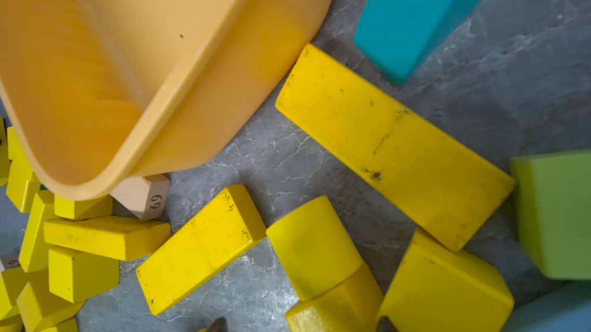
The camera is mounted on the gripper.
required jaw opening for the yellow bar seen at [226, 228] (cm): 3.0
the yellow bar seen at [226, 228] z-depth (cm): 14.4
